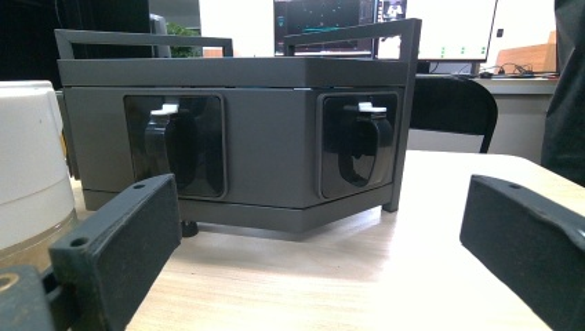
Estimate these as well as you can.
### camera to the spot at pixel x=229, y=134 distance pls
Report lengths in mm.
214 mm

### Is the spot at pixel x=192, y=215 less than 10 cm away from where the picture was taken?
no

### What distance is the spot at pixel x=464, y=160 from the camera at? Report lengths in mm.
478 mm

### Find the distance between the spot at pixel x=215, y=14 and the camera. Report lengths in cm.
353.5 cm

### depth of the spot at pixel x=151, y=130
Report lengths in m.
0.196 m

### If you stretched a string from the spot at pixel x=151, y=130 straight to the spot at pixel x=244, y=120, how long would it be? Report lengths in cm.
6.2 cm

